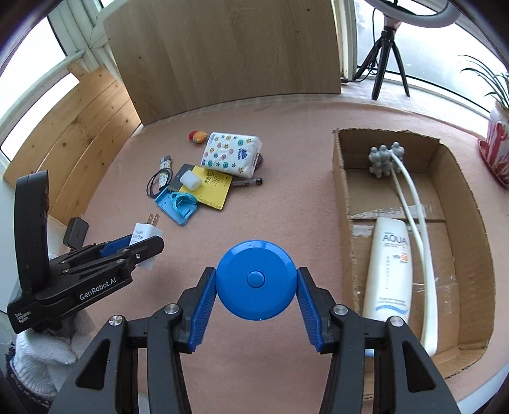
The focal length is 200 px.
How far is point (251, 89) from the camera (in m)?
0.378
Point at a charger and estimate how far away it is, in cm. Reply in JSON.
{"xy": [143, 230], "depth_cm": 18.6}
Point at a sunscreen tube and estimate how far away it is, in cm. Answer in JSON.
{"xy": [387, 296], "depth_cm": 12.7}
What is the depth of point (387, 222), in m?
0.174
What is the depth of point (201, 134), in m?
0.328
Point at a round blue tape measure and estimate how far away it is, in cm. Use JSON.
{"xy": [255, 275], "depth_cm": 10.8}
